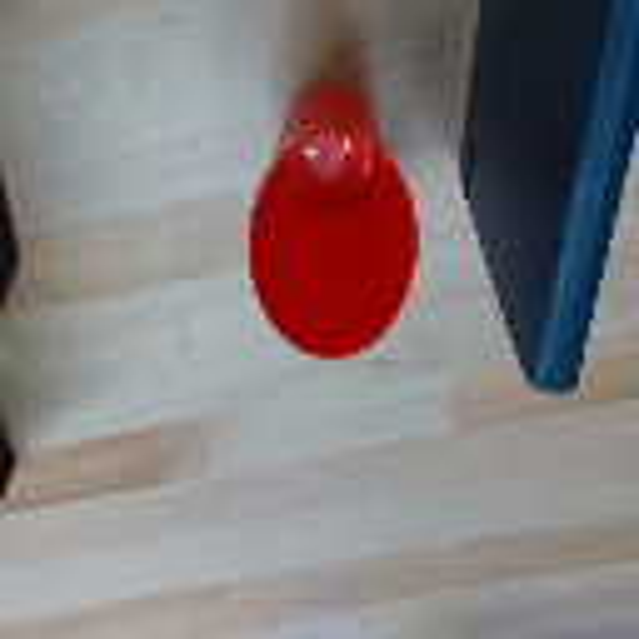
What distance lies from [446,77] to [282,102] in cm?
8.9

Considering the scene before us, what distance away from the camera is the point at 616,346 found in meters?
0.401

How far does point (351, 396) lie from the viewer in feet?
1.348

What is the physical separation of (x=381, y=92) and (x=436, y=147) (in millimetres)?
40

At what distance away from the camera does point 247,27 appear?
1.054 feet

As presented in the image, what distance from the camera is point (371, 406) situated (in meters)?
0.414

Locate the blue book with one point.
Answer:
(556, 177)

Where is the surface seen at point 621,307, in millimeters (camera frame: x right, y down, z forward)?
(189, -5, 391)

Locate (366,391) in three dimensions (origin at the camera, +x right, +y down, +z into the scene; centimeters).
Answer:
(3.1, 3.7, 41.0)

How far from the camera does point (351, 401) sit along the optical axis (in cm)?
41.3

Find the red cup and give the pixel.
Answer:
(331, 242)

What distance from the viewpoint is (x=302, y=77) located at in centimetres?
33.1

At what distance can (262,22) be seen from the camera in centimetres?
32.1

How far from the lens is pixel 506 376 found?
40.6cm
